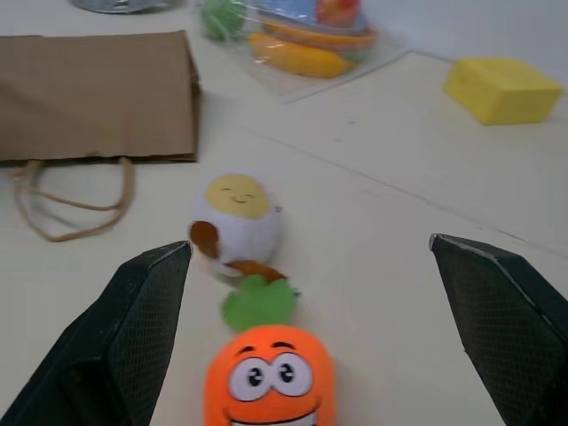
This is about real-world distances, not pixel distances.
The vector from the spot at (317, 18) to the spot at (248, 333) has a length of 48.8 cm.
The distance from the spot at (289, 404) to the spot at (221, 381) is 3.3 cm.
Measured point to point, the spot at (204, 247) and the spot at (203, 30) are 49.1 cm apart.
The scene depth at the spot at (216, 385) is 16.1 cm.
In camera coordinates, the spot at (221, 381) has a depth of 16.1 cm.
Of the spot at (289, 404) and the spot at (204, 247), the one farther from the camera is the spot at (204, 247).
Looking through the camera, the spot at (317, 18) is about 51.5 cm away.
